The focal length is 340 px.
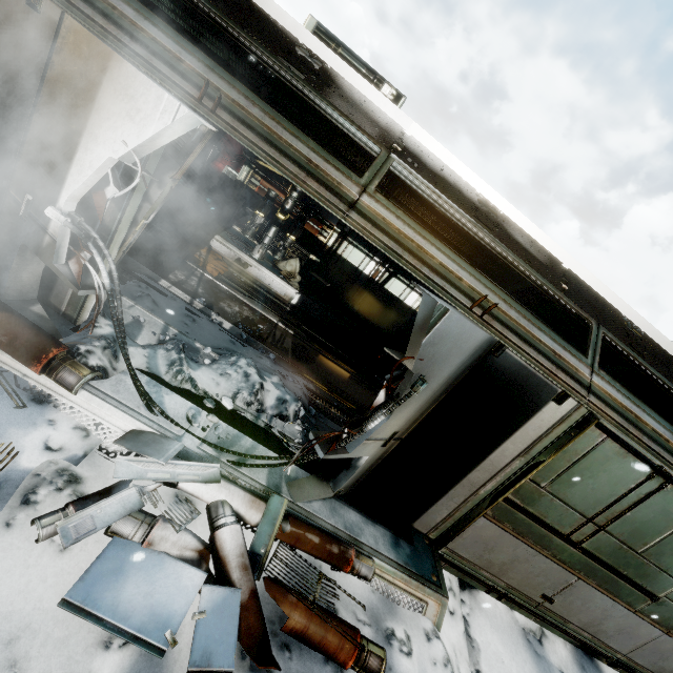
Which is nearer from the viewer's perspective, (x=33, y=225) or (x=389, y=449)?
(x=33, y=225)

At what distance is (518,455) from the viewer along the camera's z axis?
4.18m

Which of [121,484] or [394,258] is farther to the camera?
[394,258]

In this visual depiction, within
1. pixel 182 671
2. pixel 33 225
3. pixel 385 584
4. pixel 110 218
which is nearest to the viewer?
pixel 182 671

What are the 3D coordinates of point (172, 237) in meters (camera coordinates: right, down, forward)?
(-4.11, -2.50, 8.45)

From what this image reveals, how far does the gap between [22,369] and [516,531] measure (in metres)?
5.91

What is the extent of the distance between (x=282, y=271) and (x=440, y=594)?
883 cm

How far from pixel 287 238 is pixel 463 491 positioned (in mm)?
7930

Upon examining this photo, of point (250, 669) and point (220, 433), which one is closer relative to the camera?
point (250, 669)

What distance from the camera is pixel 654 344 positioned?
632 cm

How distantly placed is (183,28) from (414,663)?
11487 millimetres

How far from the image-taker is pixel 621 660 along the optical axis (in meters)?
5.20

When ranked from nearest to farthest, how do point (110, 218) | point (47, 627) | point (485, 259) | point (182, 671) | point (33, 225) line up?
point (47, 627), point (182, 671), point (33, 225), point (110, 218), point (485, 259)

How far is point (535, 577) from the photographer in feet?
15.4

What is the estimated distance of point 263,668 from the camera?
241cm

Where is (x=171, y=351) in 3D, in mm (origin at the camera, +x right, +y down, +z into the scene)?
(-2088, 193, 4270)

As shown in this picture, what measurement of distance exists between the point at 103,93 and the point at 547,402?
519cm

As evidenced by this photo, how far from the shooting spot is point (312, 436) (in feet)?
11.2

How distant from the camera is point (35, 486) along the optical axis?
2.68 metres

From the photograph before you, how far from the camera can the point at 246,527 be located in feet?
11.5

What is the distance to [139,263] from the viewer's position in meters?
6.64

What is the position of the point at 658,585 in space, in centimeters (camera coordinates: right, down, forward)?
(441, 340, 461)

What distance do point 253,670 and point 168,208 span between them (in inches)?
398
